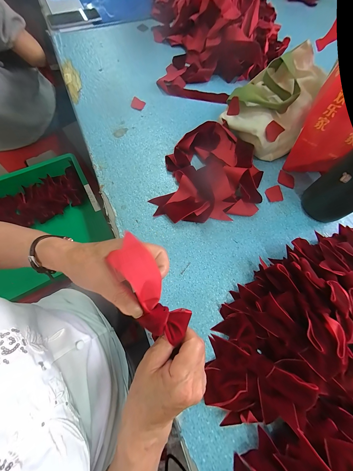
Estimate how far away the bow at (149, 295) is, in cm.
19.0
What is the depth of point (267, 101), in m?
0.354
